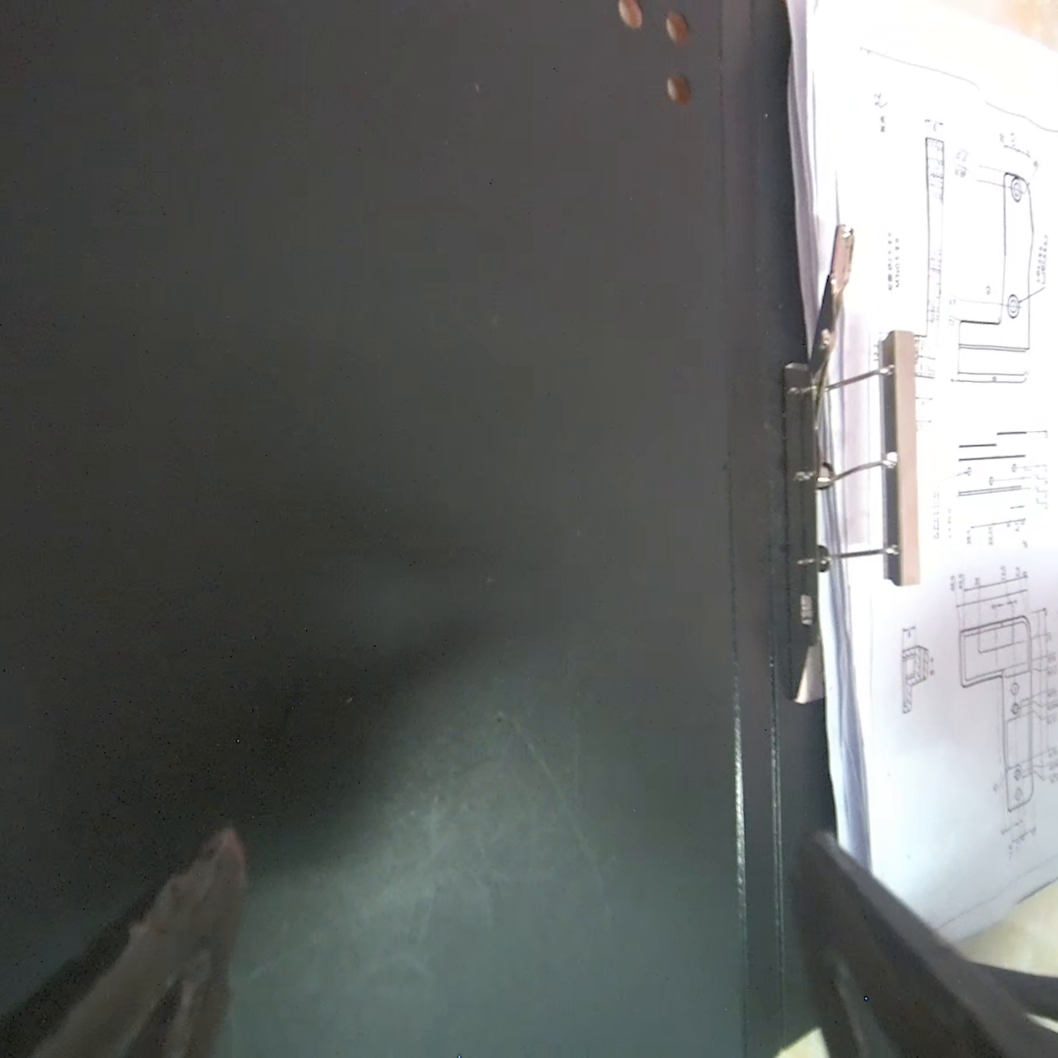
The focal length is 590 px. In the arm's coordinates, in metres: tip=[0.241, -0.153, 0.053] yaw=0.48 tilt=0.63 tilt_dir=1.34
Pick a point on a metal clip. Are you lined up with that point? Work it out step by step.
Metal clip: pixel (896, 459)
Where the gripper would land if lowered straight down: (423, 771)
Error right in the picture ≈ 0.133 m
Error up in the picture ≈ 0.069 m
Picture right, in the arm's axes = (cos(yaw), sin(yaw)) = (cos(0.48), sin(0.48)) = (0.887, 0.462)
Picture up, in the arm's axes = (-sin(yaw), cos(yaw)) = (-0.462, 0.887)
Move = error right × picture right + error up × picture up = 0.133 × (0.887, 0.462) + 0.069 × (-0.462, 0.887) = (0.086, 0.123) m
Goal = tip + move = (0.241, -0.153) + (0.086, 0.123) = (0.327, -0.030) m
Distance to move = √(0.086² + 0.123²) = 0.150 m
Lined up (within 0.02 m)? 0.150 ≥ 0.02, so no
